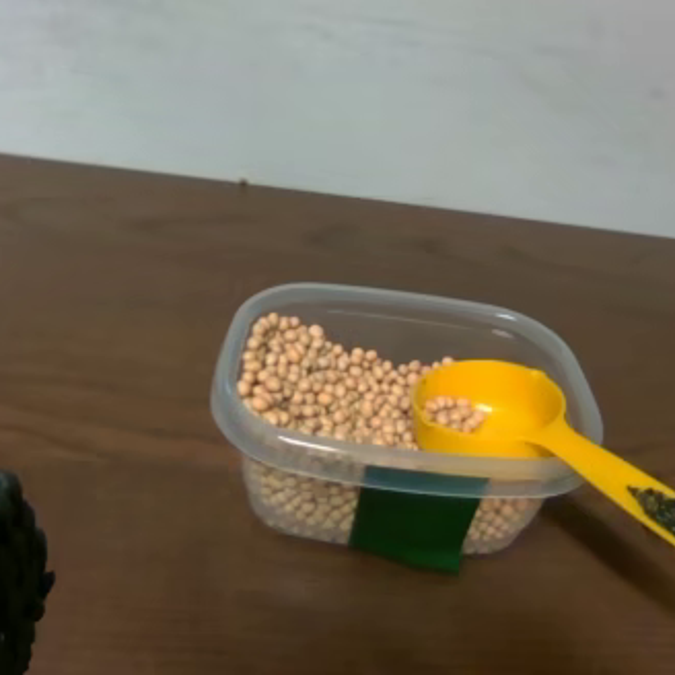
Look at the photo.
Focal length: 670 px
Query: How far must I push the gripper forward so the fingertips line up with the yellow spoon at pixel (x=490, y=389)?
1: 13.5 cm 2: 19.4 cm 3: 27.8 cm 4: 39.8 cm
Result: 2
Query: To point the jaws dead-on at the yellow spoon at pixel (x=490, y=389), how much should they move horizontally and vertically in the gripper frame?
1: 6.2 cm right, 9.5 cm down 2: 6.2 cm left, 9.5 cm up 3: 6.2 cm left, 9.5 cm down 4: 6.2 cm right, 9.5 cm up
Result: 1
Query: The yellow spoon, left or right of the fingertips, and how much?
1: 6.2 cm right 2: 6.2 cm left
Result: 1
